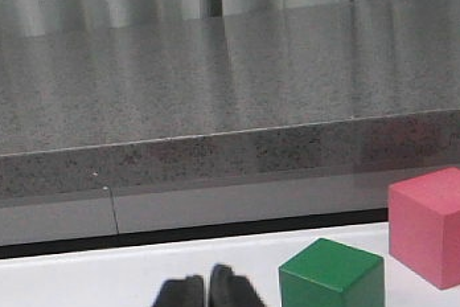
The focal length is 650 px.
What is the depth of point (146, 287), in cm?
50.5
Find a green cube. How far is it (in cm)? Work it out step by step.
Pixel: (331, 293)
Edge pixels: (280, 297), (385, 297)
Span in the image = 385 − 280 = 105 px
Real span ≈ 6.7 cm
Depth = focal length × real span ÷ span in the image = 650 × 6.7 ÷ 105 = 41.5 cm
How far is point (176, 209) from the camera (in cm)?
56.8
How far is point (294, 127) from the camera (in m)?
0.524
